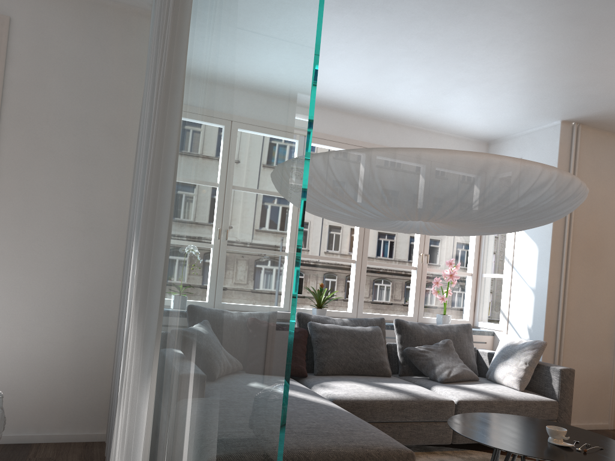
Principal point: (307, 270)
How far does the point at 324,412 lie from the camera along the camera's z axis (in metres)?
2.85

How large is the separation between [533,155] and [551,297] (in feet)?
4.49

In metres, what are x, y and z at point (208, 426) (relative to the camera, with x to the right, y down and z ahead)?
(-0.23, 0.37, 1.24)

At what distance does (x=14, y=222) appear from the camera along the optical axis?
3.19m

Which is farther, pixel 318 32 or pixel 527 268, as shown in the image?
pixel 527 268

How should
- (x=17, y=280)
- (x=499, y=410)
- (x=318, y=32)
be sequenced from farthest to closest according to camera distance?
(x=499, y=410) > (x=17, y=280) > (x=318, y=32)

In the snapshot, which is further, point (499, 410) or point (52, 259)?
point (499, 410)

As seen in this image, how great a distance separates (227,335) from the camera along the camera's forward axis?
115 centimetres

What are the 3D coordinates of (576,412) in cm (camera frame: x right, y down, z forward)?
(248, 131, 489)

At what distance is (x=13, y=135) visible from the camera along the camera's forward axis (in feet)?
10.5

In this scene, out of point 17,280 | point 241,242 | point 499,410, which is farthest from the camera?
point 499,410

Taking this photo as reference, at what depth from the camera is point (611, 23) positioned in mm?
3086

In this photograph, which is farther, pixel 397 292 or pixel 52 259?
pixel 397 292

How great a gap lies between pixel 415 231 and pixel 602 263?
3.09m

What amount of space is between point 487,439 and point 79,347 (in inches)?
96.2

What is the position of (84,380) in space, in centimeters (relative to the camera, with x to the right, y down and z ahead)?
(-140, 70, 334)

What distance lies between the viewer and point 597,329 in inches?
196

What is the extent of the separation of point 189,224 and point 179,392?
1.83 ft

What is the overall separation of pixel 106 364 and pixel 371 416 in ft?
5.69

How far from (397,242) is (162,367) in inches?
2077

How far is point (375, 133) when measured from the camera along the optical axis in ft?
16.9

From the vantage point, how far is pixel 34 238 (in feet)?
10.6

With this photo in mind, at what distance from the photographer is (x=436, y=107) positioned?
473 cm
